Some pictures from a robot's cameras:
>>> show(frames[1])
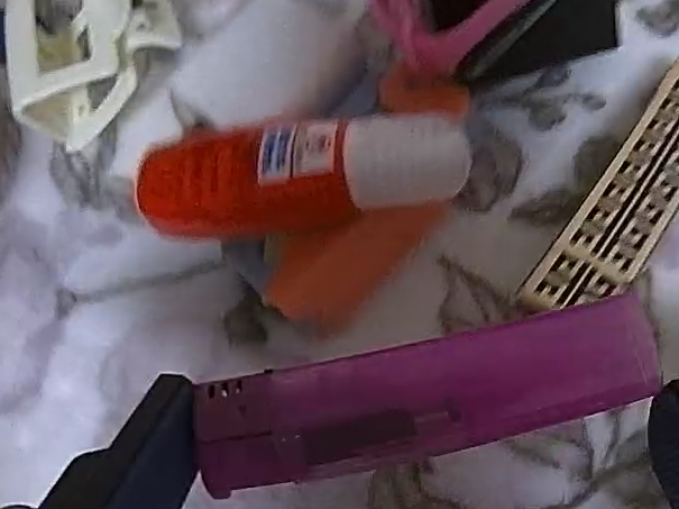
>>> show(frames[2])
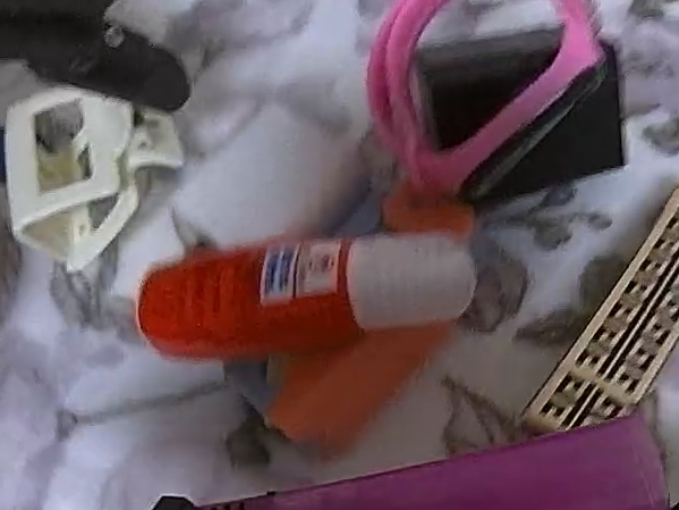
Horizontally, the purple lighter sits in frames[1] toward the right.
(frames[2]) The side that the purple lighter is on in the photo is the right.
